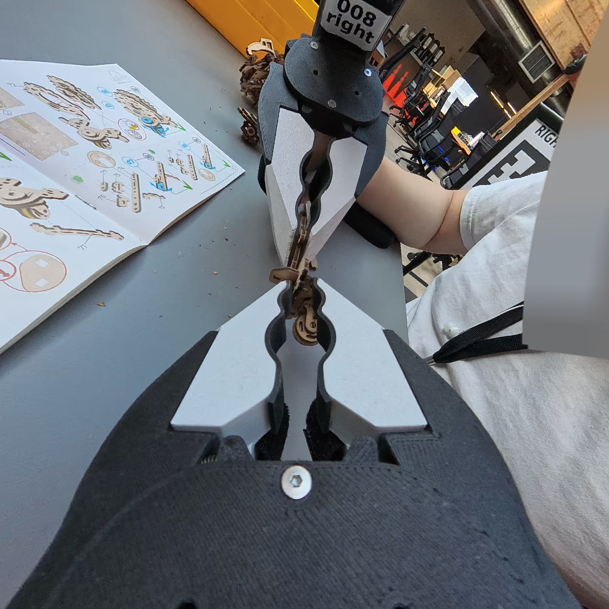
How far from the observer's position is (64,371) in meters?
0.118

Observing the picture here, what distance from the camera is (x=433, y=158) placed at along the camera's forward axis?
12.580 ft

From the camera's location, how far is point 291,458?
159 millimetres

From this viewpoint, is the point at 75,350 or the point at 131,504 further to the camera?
the point at 75,350

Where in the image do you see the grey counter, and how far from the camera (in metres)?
[165, 346], 0.147 metres

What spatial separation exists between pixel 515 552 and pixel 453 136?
190.03 inches

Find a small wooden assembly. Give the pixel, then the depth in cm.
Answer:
(304, 316), 15.3 cm

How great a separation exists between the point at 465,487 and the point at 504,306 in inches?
10.61

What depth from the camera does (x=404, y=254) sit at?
236.2cm

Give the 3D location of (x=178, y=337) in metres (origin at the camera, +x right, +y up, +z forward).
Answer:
(-0.076, -0.020, 0.154)

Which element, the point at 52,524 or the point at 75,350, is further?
the point at 75,350

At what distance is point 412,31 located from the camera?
15.572ft

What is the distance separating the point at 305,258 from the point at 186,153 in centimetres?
17.4

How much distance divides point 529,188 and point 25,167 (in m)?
0.475

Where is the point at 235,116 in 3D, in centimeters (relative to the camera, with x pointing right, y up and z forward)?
(-8.6, 23.5, 32.0)

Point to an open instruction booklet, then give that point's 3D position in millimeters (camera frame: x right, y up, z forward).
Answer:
(99, 165), at (-138, 94, 172)

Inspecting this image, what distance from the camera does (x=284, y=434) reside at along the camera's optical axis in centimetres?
16.3

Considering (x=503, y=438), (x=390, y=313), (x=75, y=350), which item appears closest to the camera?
(x=75, y=350)

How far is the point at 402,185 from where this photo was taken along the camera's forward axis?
348 mm

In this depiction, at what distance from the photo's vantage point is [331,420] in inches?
2.84
